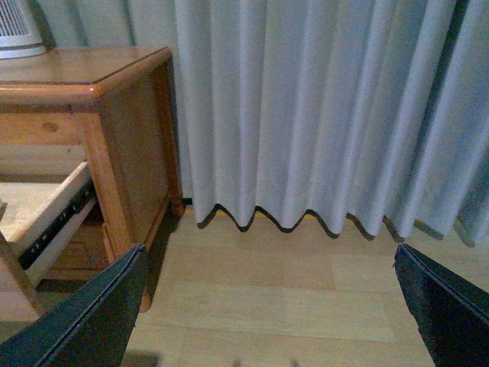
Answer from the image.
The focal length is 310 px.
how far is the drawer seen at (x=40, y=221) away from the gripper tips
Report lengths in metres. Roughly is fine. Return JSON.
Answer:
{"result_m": 0.41}
